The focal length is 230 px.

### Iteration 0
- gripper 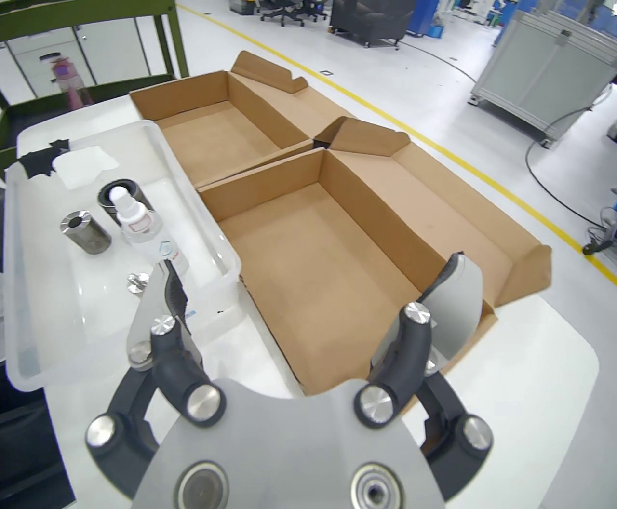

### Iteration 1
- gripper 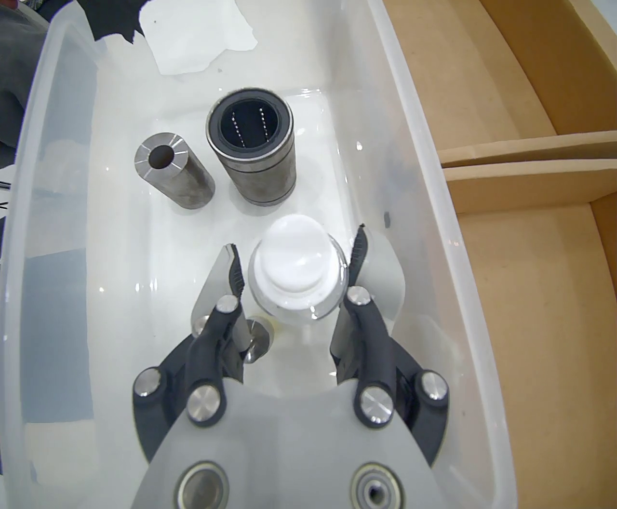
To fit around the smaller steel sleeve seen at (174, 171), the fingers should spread 1.4 in.
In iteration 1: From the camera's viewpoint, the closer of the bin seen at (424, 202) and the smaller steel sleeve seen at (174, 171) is the bin.
